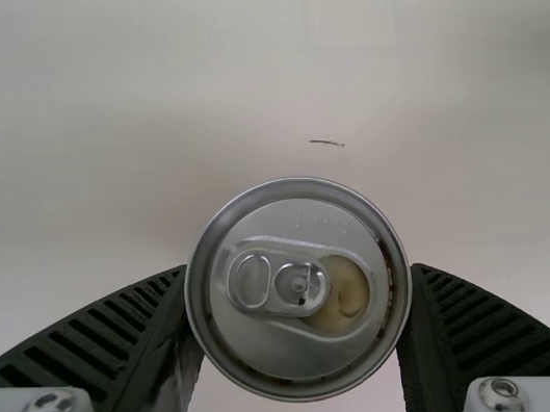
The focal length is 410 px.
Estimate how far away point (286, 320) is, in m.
0.106
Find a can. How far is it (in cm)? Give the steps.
Pixel: (298, 283)
Edge pixels: (250, 391), (347, 188)
Size in pixels = √((347 - 250)² + (391 - 188)²) = 225 px
Real size ≈ 5.9 cm
Depth = focal length × real size / size in pixels = 410 × 5.9 / 225 = 10.8 cm
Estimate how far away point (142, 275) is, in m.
0.239
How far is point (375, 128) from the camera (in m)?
0.268
